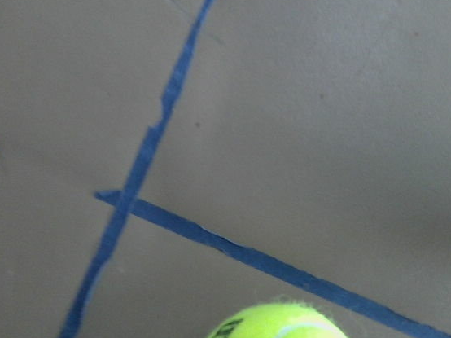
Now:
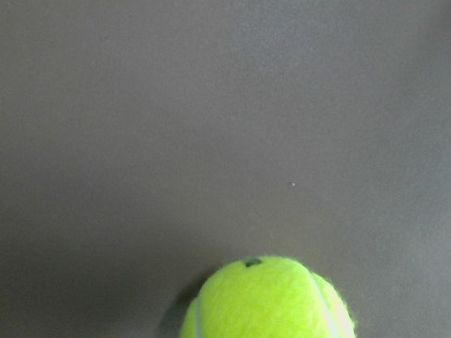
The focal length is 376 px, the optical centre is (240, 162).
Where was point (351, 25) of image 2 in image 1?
out of view
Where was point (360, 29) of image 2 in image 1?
out of view
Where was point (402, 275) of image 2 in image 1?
out of view
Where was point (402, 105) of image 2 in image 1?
out of view
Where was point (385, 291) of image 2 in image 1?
out of view
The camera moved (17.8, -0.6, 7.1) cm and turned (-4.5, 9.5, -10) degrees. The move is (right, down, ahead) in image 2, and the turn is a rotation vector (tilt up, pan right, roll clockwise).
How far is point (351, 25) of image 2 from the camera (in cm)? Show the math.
Same point in image 1: out of view, so can't triangulate
Depth ≈ 18.4 cm
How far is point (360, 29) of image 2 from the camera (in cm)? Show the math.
Same point in image 1: out of view, so can't triangulate
Depth ≈ 18.4 cm
